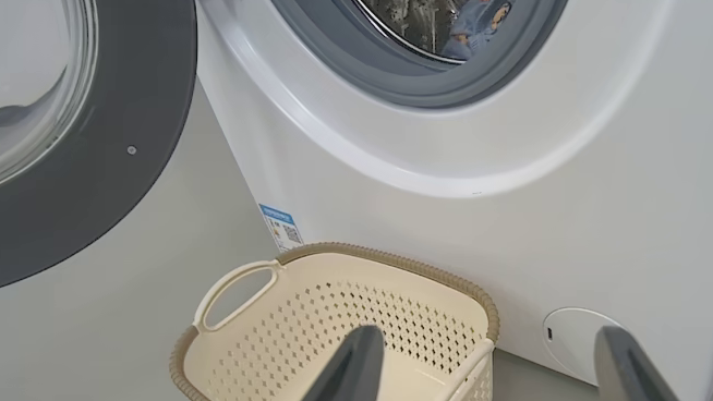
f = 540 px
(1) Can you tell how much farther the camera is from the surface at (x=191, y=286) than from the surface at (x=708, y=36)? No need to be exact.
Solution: 60 centimetres
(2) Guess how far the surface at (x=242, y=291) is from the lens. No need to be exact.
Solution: 89 centimetres
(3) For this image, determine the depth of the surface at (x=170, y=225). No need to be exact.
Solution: 105 centimetres
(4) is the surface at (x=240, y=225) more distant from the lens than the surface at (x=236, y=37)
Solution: yes
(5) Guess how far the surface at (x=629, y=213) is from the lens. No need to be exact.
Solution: 36 centimetres
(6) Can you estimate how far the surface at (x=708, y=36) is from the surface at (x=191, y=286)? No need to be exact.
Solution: 78 centimetres
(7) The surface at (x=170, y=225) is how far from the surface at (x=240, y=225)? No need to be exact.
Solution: 15 centimetres
